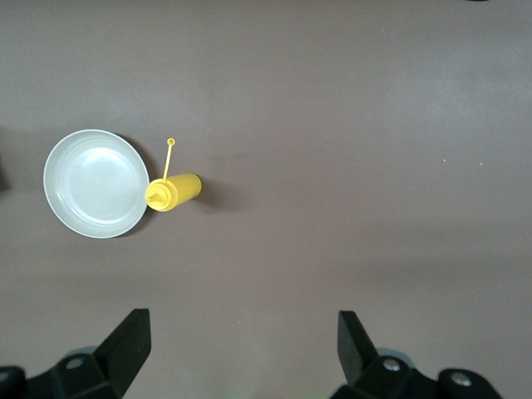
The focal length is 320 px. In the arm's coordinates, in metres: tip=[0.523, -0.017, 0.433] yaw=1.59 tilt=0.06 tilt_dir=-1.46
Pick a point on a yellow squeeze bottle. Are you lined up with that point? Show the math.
Yellow squeeze bottle: pixel (167, 193)
Where the gripper would land: (273, 204)
Gap right in the picture ≈ -0.146 m
Gap up in the picture ≈ 0.036 m
Picture right, in the arm's axes = (cos(yaw), sin(yaw)) = (cos(1.59), sin(1.59)) = (-0.019, 1.000)
Picture up, in the arm's axes = (-sin(yaw), cos(yaw)) = (-1.000, -0.019)
Move = gap right × picture right + gap up × picture up = -0.146 × (-0.019, 1.000) + 0.036 × (-1.000, -0.019) = (-0.033, -0.147) m
Goal = tip + move = (0.523, -0.017) + (-0.033, -0.147) = (0.490, -0.164) m
Distance to move = √((-0.033)² + (-0.147)²) = 0.151 m
Lined up (within 0.02 m)? 0.151 ≥ 0.02, so no
